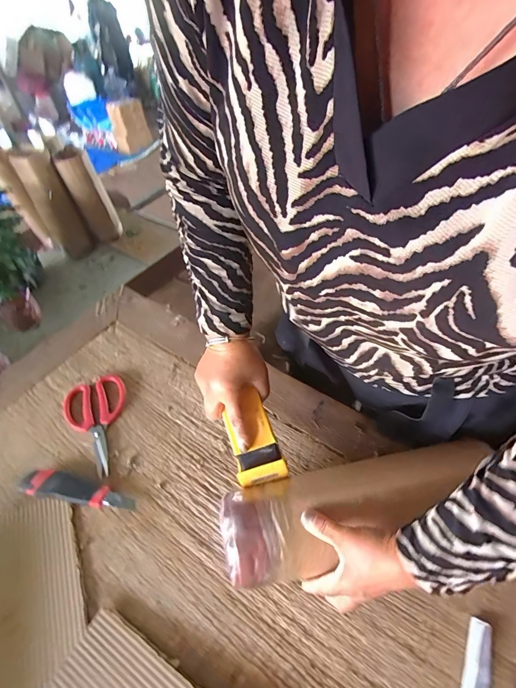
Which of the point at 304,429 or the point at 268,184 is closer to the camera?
the point at 268,184

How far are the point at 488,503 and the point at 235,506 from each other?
0.26 meters

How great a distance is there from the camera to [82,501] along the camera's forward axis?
0.51 m

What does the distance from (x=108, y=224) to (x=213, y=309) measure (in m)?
1.09

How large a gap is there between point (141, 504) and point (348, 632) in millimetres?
319

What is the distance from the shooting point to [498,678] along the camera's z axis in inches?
15.13

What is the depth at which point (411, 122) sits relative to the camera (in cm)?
14.0

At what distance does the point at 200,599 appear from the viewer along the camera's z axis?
44.2cm

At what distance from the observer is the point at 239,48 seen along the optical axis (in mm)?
178

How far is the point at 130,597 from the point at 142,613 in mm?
24

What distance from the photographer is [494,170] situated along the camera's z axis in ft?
0.47

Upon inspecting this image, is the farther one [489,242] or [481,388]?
[481,388]

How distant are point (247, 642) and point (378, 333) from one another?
411 millimetres

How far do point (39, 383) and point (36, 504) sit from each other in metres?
0.24

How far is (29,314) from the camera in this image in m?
1.07

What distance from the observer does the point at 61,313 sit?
3.694ft

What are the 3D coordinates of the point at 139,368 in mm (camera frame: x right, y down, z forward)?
(-235, 49, 683)

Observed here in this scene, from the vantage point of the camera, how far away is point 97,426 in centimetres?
59.8

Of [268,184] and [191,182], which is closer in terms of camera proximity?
[268,184]

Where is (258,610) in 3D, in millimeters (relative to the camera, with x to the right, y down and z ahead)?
(1, 334, 430)

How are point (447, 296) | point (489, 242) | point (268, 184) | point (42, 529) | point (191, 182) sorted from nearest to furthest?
point (489, 242)
point (447, 296)
point (268, 184)
point (191, 182)
point (42, 529)

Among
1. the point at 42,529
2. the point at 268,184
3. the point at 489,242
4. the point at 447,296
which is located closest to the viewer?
the point at 489,242

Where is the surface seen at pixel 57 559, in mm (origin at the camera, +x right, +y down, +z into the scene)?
(-284, 306, 488)
